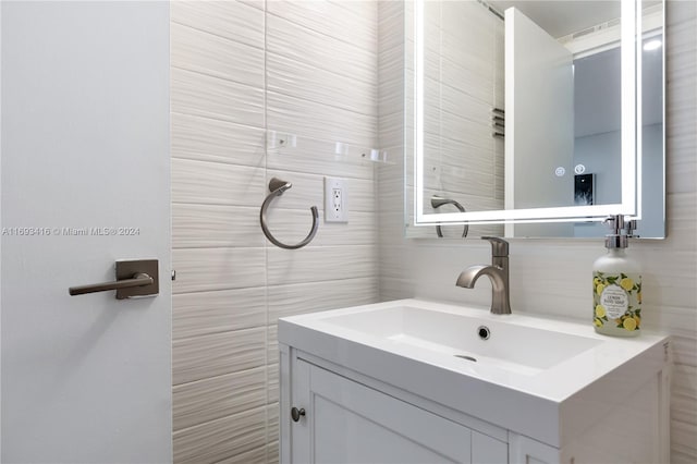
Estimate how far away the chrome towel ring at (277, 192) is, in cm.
108.4
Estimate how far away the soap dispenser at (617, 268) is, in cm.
74.3
